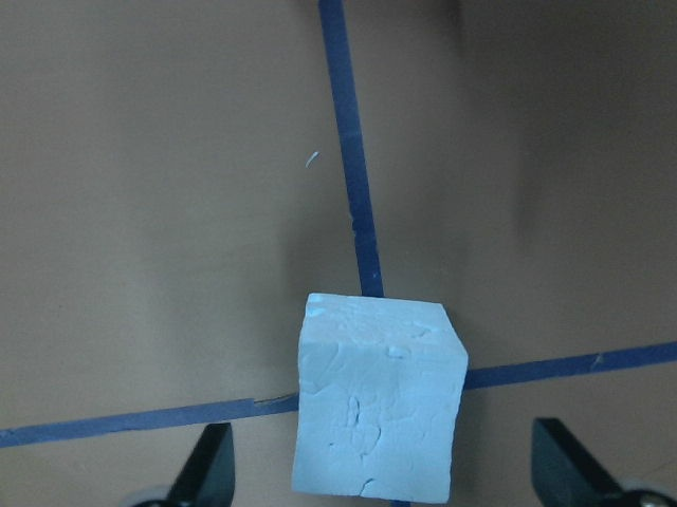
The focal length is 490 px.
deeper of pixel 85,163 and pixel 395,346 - Pixel 85,163.
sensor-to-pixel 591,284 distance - 21 centimeters.
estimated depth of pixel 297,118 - 20 centimeters.
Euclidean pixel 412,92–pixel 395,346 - 10 centimeters.
